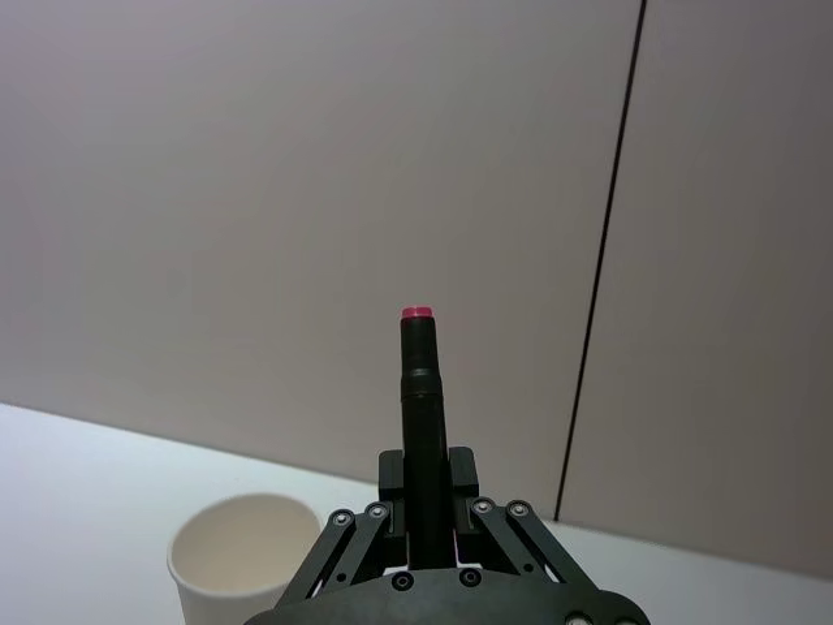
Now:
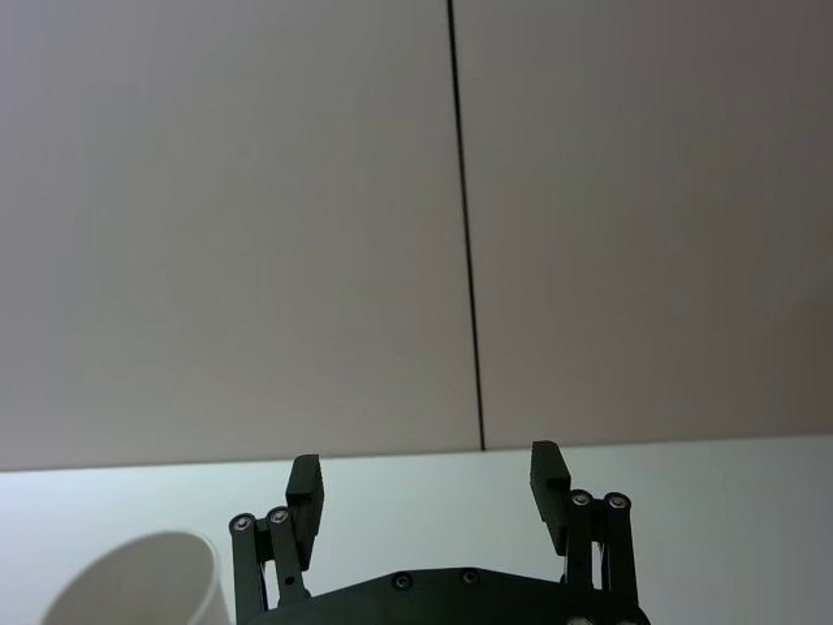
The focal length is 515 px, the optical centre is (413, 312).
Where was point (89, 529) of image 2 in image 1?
[146, 439]
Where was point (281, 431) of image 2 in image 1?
[338, 388]
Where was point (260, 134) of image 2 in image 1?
[390, 113]
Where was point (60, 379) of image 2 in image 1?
[153, 299]
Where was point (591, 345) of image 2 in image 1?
[647, 364]
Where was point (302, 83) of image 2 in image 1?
[438, 76]
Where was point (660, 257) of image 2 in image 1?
[731, 292]
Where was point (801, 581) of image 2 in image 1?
out of view
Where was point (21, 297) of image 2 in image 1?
[141, 219]
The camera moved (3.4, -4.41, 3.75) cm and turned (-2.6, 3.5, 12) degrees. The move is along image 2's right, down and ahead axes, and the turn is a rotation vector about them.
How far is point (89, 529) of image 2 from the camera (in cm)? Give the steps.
Match in image 1: (146, 439)
Lens distortion: small
Without the rotation = (146, 439) rotated by (2.6, -3.5, -12) degrees = (140, 475)
Parallax in y = 475 - 529 = -54 px
Pixels from centre = 475 - 312 = 163 px
Depth = (focal length * move down - pixels from centre * move ahead) / parallax = (515 * (-4.41) - 163 * 3.75) / (-54) = (-2271.15 - 611.25) / (-54) = -2882.4 / (-54) = 53.4 cm
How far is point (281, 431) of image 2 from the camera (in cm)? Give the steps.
Match in image 1: (338, 388)
Lens distortion: small
Without the rotation = (338, 388) rotated by (2.6, -3.5, -12) degrees = (322, 382)
Parallax in y = 382 - 431 = -49 px
Pixels from centre = 382 - 312 = 70 px
Depth = (focal length * move down - pixels from centre * move ahead) / parallax = (515 * (-4.41) - 70 * 3.75) / (-49) = (-2271.15 - 262.5) / (-49) = -2533.65 / (-49) = 51.7 cm
